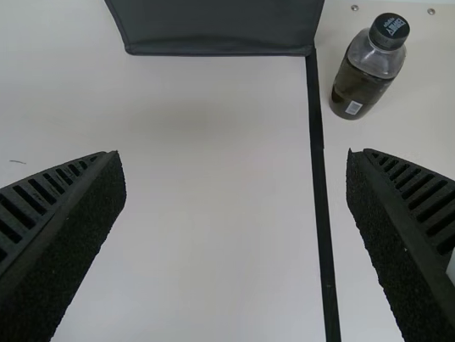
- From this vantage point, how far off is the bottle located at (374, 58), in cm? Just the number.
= 37.8
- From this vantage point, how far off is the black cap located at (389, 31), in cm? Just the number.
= 35.4
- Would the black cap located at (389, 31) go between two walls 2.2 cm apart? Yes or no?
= No.
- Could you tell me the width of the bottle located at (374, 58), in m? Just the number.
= 0.063
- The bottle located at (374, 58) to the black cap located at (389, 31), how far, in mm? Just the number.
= 34
